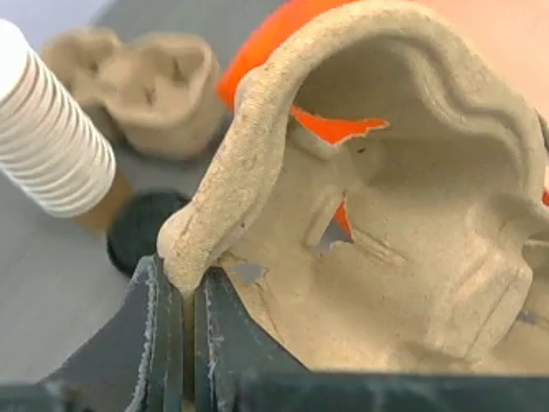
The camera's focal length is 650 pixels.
1. How far away from the viewer does the surface at (314, 27) sit?
12.2 cm
2. How far away from the viewer does the surface at (441, 346) sit?
17.7 cm
3. How far away from the viewer does the surface at (134, 353) sit?
8.8 cm
